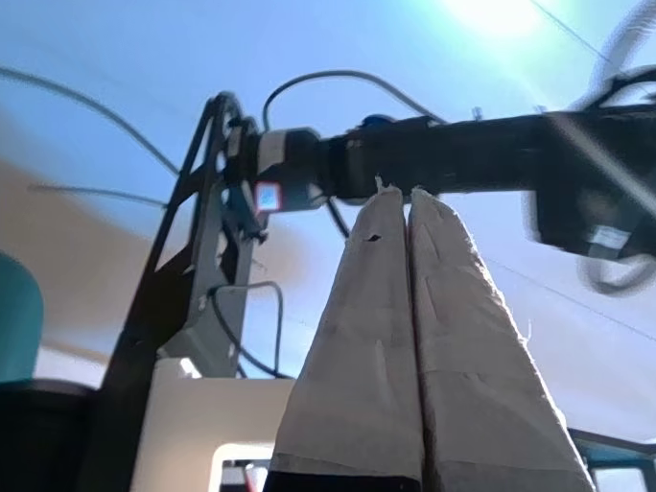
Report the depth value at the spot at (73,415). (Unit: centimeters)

43.9

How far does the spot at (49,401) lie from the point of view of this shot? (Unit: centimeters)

44.0

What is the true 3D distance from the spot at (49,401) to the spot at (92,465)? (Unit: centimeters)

6.1

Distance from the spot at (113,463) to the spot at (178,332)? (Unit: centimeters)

9.3

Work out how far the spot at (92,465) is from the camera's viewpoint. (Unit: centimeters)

41.2

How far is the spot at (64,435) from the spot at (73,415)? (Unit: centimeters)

1.5

